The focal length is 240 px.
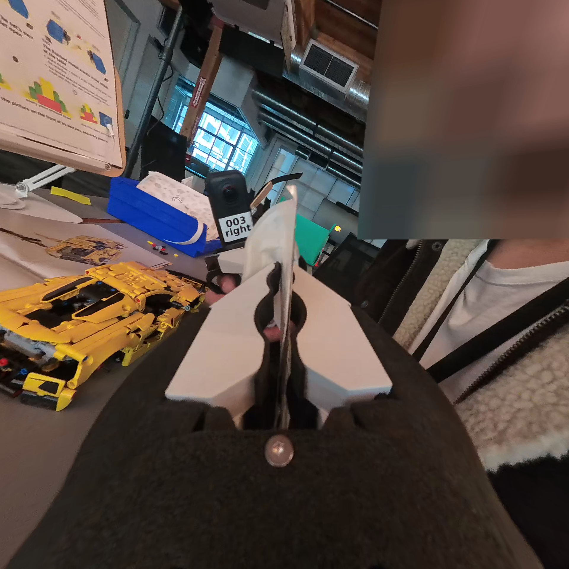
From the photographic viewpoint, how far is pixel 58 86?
0.394 m

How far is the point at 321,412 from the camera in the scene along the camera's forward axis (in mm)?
75

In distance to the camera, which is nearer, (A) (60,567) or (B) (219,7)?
(A) (60,567)

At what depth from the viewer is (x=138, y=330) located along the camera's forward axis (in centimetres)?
25.8

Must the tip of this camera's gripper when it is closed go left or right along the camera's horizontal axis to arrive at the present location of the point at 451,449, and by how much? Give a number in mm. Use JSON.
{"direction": "right", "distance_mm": 37}

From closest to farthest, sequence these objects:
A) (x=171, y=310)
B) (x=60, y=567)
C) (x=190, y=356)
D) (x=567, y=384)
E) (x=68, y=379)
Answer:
(x=60, y=567) < (x=190, y=356) < (x=567, y=384) < (x=68, y=379) < (x=171, y=310)

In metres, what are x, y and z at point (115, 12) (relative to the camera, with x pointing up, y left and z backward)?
(3.947, 2.456, -3.461)

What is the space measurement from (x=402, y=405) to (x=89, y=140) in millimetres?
639

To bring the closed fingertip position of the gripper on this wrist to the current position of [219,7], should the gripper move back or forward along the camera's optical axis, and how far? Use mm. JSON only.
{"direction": "forward", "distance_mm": 552}

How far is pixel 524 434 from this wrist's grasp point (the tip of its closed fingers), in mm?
191

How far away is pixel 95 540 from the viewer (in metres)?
0.039

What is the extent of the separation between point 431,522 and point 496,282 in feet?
0.923

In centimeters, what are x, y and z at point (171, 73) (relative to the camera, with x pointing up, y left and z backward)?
(406.7, 217.8, -461.1)

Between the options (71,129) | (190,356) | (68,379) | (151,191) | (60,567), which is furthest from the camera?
(151,191)

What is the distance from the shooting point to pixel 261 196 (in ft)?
5.404

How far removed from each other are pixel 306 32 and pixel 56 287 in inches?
180.08

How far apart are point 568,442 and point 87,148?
2.336 feet

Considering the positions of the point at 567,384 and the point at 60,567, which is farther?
the point at 567,384

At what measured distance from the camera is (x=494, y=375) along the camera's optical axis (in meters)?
0.195

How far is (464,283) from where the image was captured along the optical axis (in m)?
0.271

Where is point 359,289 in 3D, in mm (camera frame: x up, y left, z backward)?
(-9, -128, -406)

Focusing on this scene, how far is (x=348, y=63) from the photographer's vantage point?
9.642 feet

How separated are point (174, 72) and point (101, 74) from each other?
603.9 cm

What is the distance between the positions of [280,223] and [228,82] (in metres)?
6.490

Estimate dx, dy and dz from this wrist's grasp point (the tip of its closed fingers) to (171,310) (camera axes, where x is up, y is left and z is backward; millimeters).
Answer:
(-49, 153, -169)

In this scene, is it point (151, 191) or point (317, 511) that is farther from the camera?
point (151, 191)

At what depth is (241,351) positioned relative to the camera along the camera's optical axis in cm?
7.6
